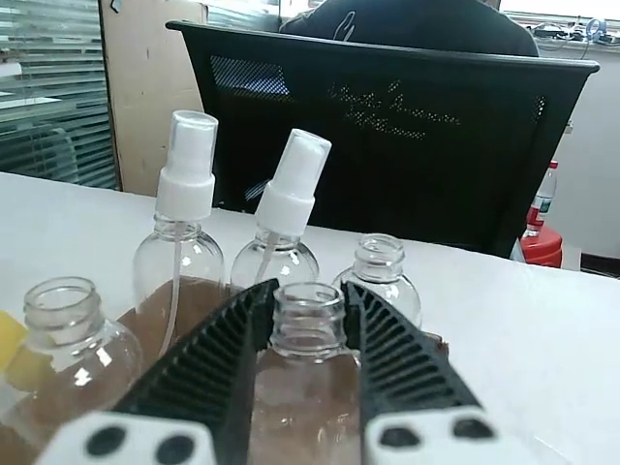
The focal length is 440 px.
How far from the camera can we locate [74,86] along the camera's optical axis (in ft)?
3.39

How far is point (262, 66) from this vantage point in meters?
0.50

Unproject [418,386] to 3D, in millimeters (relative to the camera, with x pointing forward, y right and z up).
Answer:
(91, 23, -33)

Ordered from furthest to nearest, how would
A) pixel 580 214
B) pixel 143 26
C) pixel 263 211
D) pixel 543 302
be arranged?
pixel 580 214
pixel 143 26
pixel 543 302
pixel 263 211

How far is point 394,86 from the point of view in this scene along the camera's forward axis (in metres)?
0.47

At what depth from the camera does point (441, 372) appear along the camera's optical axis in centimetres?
9.4

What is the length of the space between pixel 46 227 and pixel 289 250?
1.115 ft

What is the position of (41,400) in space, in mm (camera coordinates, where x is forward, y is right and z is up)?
(139, -83, -54)

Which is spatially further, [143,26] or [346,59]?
[143,26]

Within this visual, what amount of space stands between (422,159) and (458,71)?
11.6 centimetres

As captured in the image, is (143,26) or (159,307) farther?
(143,26)

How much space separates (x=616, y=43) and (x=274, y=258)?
2041 millimetres

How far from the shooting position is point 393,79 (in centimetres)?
46.4

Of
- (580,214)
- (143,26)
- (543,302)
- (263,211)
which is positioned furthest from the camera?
(580,214)

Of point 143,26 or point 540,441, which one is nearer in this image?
point 540,441

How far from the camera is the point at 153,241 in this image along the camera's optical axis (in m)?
0.19

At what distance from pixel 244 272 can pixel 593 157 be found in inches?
80.87

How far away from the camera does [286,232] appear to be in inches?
7.31

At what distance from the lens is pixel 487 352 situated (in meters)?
0.32

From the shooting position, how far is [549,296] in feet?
1.28

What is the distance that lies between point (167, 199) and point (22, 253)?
278 millimetres

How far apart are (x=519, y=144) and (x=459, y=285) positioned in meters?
0.20

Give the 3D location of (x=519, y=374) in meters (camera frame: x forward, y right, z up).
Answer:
(0.299, 0.146, -0.099)
